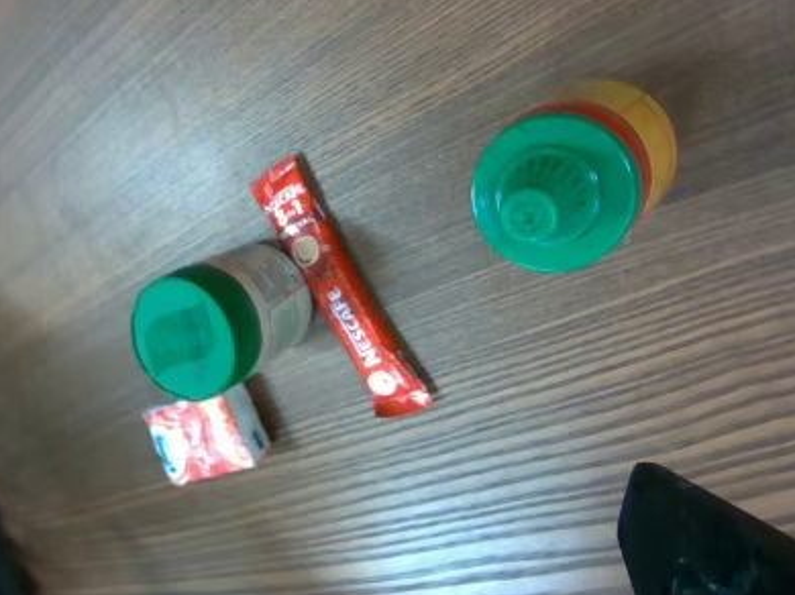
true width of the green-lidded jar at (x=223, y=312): 61 millimetres
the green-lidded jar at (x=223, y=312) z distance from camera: 310 millimetres
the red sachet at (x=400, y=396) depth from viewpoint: 358 millimetres
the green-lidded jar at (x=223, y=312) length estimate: 97 millimetres
